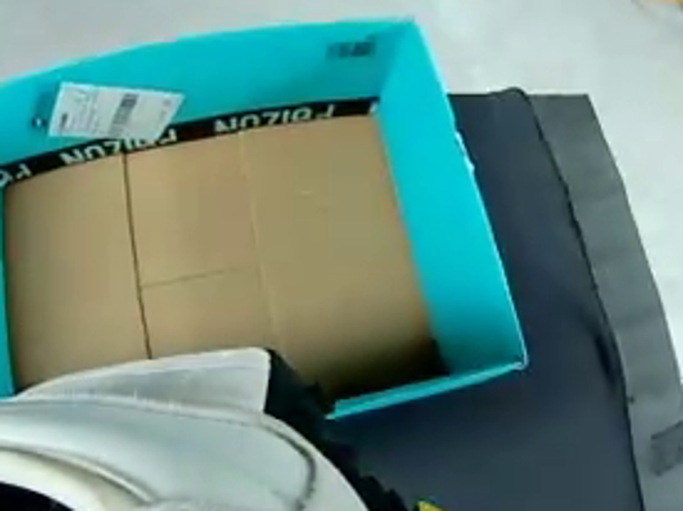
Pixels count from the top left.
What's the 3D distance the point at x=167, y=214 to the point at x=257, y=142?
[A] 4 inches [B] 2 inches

A

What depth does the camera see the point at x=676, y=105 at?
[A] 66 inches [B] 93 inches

A

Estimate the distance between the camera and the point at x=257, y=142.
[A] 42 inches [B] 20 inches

B

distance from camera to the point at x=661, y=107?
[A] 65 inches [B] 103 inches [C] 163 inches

A

